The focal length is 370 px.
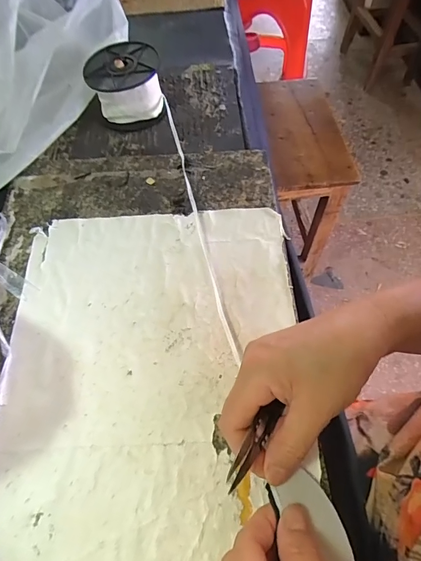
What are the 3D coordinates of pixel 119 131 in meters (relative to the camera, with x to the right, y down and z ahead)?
(-0.116, -0.189, 0.473)

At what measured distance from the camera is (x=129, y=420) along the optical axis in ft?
0.977

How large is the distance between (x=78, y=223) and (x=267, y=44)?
1649mm

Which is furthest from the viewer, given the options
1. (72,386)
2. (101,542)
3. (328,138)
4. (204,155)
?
(328,138)

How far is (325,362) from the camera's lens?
0.232m

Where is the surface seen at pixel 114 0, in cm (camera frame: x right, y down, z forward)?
(-12.0, -35.0, 46.4)

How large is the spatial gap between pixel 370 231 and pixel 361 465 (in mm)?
1071

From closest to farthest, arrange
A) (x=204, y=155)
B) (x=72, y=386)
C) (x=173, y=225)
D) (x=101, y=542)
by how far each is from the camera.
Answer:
1. (x=101, y=542)
2. (x=72, y=386)
3. (x=173, y=225)
4. (x=204, y=155)

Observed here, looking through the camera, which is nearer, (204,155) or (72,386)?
(72,386)

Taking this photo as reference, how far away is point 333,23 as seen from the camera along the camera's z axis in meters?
2.013

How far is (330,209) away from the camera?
0.839m

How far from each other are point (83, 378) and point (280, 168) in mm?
587

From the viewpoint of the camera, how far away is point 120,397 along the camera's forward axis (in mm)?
306

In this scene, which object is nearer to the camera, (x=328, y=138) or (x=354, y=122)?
(x=328, y=138)

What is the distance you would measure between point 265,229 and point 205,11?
18.68 inches

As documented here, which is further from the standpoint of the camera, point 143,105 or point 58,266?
point 143,105

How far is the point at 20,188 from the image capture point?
1.377 feet

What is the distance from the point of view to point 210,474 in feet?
0.912

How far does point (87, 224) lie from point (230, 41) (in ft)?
1.336

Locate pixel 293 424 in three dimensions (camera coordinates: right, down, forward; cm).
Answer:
(5.3, 9.1, 23.5)

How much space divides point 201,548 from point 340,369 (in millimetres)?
157

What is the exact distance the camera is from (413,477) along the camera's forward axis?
1.107ft

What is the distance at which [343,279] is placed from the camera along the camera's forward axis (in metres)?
1.219
